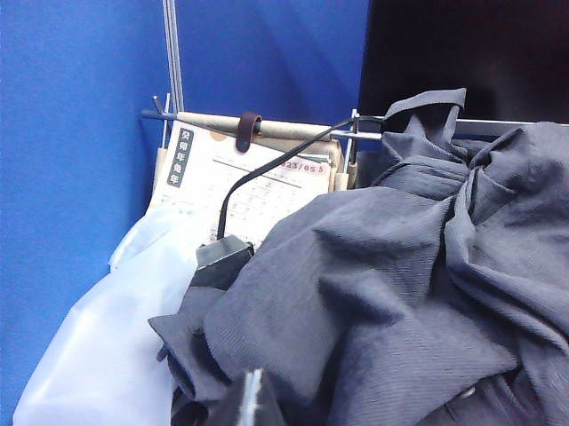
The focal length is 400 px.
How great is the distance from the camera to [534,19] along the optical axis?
0.39 m

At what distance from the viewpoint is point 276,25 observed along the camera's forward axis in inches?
19.47

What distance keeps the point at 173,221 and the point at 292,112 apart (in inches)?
10.50

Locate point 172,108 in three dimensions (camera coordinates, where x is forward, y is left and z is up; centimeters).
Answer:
(48.0, 14.2, 12.5)

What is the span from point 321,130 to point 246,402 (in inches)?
12.61

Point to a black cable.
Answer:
(267, 166)

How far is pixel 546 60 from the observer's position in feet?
1.33

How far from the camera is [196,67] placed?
51.5 cm

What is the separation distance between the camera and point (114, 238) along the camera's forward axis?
350 mm

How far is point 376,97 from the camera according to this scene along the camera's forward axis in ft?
1.40

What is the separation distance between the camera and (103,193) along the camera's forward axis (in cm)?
32.7

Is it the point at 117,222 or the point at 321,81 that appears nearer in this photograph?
the point at 117,222

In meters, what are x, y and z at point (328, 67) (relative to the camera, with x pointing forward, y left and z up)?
(0.517, -0.047, 0.187)

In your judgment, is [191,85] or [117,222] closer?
[117,222]

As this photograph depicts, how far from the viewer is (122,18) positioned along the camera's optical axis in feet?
1.12

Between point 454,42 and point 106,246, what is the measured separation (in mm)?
375

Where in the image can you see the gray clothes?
[382, 293]

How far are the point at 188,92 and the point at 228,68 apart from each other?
6.2cm
